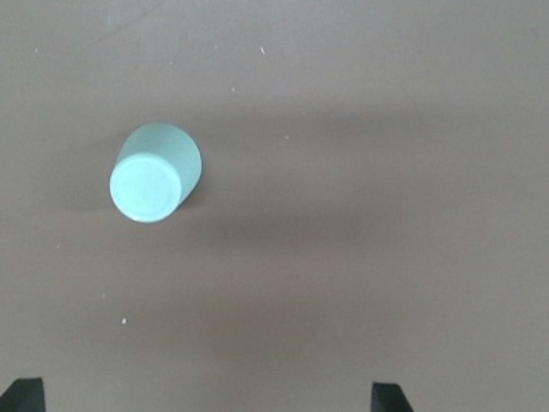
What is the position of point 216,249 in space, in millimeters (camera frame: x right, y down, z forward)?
(-56, 42, 535)

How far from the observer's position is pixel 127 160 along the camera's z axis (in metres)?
0.421

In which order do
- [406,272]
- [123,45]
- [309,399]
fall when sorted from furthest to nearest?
[309,399] → [406,272] → [123,45]

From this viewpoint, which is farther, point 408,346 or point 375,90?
point 408,346

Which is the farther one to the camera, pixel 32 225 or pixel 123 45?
pixel 32 225

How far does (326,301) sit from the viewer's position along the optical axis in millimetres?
556

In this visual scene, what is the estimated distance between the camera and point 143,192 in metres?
0.428

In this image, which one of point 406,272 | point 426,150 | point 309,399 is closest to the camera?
point 426,150

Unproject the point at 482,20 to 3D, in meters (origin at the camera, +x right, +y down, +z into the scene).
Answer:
(0.178, -0.159, 0.478)

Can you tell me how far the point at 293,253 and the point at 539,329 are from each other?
0.265 metres

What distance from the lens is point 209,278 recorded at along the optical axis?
54.4 cm

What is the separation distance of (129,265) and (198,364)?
0.421 feet

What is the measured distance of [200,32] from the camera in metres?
0.472

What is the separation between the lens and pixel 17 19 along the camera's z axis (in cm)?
46.3

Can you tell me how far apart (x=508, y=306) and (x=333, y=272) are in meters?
0.180

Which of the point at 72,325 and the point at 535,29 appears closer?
the point at 535,29

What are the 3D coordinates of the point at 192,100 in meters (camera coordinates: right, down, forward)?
(-0.074, -0.094, 0.491)

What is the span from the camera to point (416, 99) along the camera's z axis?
49.7cm

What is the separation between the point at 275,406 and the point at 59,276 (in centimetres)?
26.3

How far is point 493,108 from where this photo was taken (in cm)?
50.2

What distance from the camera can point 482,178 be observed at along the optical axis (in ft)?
1.712

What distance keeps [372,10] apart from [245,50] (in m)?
0.114

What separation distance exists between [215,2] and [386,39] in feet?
0.496
